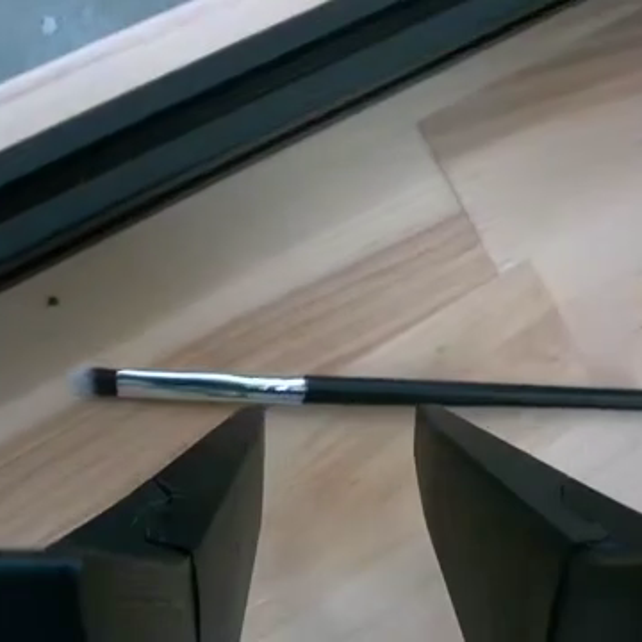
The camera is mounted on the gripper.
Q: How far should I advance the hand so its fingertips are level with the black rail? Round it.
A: 1 inch.
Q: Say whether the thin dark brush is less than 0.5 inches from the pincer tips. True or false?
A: False.
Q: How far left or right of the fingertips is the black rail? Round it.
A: Left: 2 inches.
